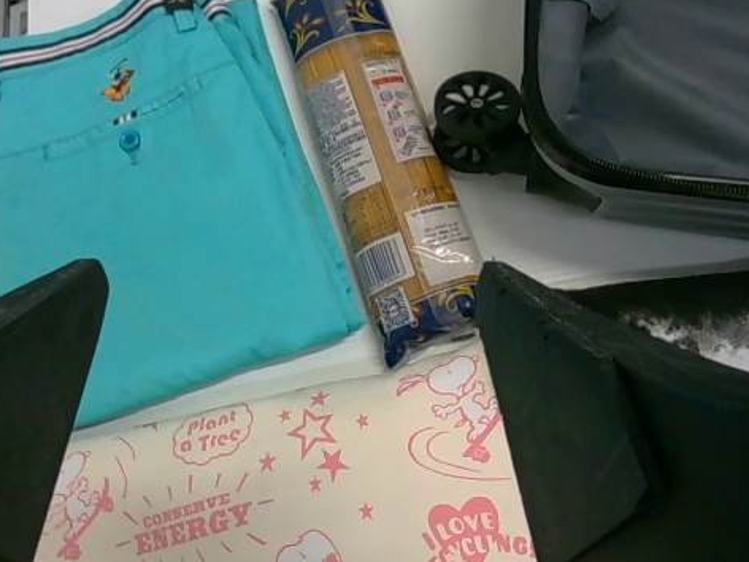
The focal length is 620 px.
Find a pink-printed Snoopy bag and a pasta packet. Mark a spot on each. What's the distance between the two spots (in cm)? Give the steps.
Pink-printed Snoopy bag: pixel (276, 499), depth ≈ 31.8 cm
Pasta packet: pixel (380, 181), depth ≈ 39.0 cm
Gap in the image plane ≈ 17.7 cm
Depth gap = 39.0 - 31.8 = 7.2 cm
Distance = √(gap in the image plane² + depth gap²) = √(17.7² + 7.2²) = 19.1 cm
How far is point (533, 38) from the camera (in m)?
0.319
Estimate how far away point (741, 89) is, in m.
0.369
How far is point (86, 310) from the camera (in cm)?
13.9
